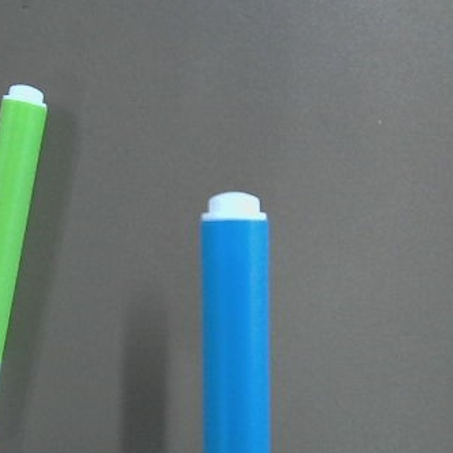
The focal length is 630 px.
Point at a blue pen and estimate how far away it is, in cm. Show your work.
Position in the image: (233, 222)
Edges: (205, 370), (267, 370)
Span in pixels = 267 - 205 = 62 px
Real span ~ 1.4 cm
Depth = focal length * real span / span in pixels = 630 * 1.4 / 62 = 14.2 cm
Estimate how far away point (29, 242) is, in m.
0.22
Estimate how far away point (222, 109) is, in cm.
22.4
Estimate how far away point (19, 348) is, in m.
0.23
